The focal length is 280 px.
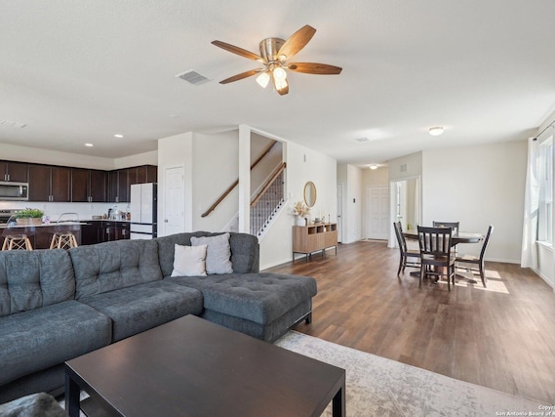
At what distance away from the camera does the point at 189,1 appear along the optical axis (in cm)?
195

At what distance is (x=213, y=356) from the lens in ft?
4.97

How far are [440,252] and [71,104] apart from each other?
581 centimetres

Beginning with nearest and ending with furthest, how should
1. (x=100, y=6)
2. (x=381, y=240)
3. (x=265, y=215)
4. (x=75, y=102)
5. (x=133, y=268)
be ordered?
1. (x=100, y=6)
2. (x=133, y=268)
3. (x=75, y=102)
4. (x=265, y=215)
5. (x=381, y=240)

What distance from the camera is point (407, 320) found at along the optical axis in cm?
313

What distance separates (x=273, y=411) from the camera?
1.13 m

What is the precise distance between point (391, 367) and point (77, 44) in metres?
3.77

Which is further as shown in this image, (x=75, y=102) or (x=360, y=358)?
(x=75, y=102)

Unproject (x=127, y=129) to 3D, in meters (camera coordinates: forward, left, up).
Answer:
(5.22, 2.83, 1.49)

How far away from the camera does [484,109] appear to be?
4.31 metres

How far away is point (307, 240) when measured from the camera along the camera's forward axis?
639 cm

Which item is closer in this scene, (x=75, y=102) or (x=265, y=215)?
(x=75, y=102)

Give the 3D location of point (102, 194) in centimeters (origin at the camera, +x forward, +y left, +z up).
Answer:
(800, 506, 40)

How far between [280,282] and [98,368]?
1.72 metres

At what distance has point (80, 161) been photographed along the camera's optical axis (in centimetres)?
771

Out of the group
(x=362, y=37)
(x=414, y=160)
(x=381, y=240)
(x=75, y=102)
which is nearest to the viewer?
(x=362, y=37)

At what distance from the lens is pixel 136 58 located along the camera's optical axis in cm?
268

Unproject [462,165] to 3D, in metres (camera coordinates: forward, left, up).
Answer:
(6.96, -4.43, 1.03)

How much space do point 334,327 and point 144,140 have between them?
18.0 feet

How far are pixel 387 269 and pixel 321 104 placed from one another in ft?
11.5

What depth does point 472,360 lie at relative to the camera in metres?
2.34

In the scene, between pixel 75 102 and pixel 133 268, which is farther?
pixel 75 102

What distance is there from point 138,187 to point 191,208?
199 cm
